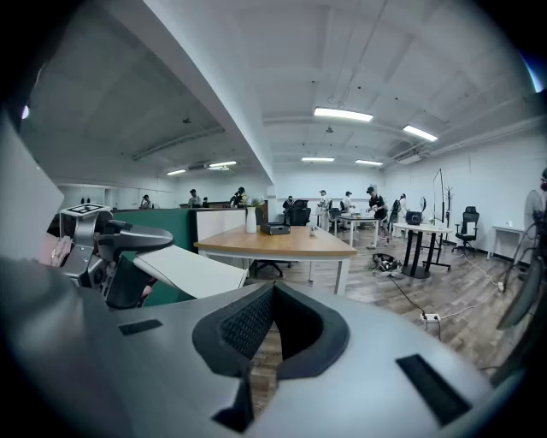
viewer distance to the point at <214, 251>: 116.5 cm
